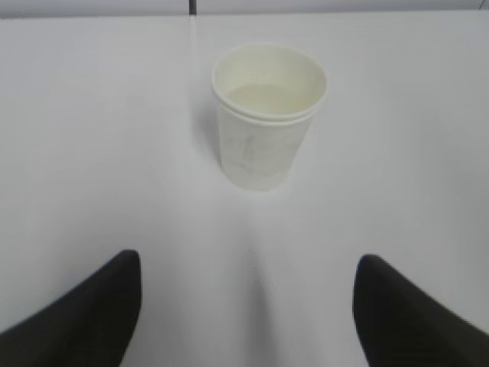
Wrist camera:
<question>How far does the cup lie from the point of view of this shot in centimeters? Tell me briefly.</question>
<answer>Estimated at 26.3 centimetres.</answer>
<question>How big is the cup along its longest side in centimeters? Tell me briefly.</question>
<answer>That's around 9.6 centimetres.</answer>
